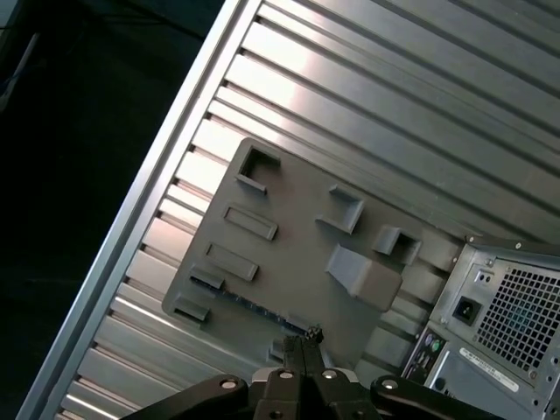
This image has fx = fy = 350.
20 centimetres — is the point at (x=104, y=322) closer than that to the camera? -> no
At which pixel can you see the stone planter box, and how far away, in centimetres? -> This photo doesn't show any stone planter box.
